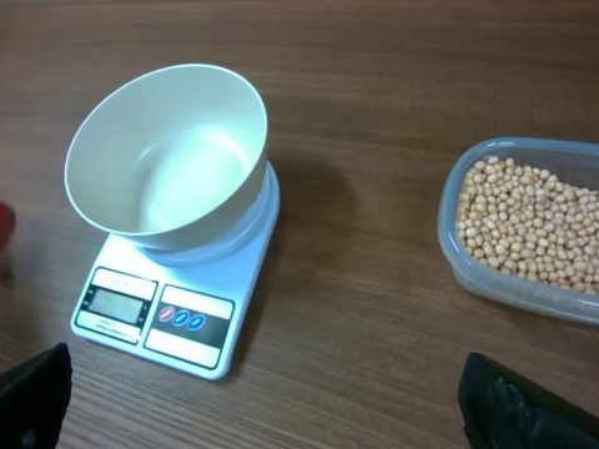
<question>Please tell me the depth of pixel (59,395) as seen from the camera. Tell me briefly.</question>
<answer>Estimated at 8.5 centimetres.</answer>
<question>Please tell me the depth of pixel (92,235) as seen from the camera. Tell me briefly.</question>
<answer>Estimated at 40.1 centimetres.</answer>
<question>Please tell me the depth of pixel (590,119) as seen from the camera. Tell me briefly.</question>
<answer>Estimated at 38.5 centimetres.</answer>
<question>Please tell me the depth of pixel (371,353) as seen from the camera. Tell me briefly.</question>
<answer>Estimated at 31.1 centimetres.</answer>
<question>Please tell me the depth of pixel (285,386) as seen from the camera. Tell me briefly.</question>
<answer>Estimated at 30.7 centimetres.</answer>
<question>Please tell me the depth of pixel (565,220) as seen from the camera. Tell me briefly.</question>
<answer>Estimated at 29.0 centimetres.</answer>
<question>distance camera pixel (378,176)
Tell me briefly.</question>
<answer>Approximately 38.7 centimetres.</answer>
